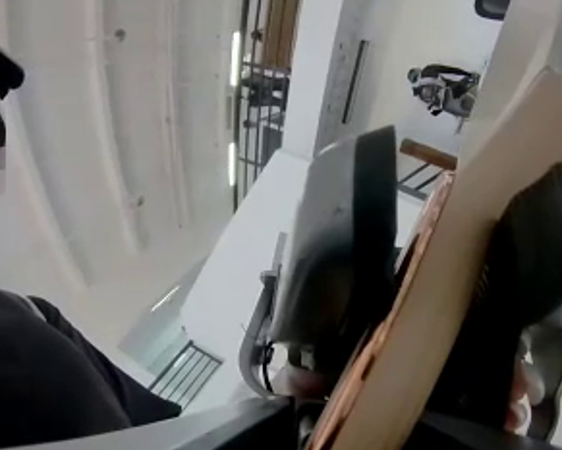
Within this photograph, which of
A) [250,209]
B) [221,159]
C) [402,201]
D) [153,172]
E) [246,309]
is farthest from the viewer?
[221,159]

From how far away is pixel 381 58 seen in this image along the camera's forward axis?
3.61m

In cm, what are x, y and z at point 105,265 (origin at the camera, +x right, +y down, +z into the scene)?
(-385.6, 80.0, 604.5)

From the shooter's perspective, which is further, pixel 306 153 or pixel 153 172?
pixel 153 172

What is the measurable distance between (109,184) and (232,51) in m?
3.68

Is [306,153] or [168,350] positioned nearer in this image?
[306,153]

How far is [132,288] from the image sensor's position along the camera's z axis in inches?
245.26

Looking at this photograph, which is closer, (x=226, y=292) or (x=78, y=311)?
(x=226, y=292)

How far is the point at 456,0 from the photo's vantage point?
9.191 ft

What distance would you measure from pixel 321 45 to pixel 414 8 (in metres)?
1.49

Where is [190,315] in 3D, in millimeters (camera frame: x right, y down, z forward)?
(-1459, 1395, 4455)

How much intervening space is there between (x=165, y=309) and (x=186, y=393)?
213.6 cm

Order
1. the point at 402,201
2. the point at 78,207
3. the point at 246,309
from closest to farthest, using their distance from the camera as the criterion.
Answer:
the point at 402,201 → the point at 246,309 → the point at 78,207

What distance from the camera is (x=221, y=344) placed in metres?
4.45

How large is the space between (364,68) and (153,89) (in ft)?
12.83

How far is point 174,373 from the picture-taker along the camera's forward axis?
479.3cm

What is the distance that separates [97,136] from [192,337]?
153.89 inches

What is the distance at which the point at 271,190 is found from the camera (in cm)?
248.5

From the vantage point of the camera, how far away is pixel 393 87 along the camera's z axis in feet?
12.19

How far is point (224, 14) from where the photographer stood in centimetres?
549.0

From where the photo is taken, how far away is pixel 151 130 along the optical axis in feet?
18.82

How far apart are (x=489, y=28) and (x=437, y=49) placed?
2.380 ft

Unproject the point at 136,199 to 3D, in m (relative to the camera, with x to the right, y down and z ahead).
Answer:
(-3.086, -0.566, 6.109)
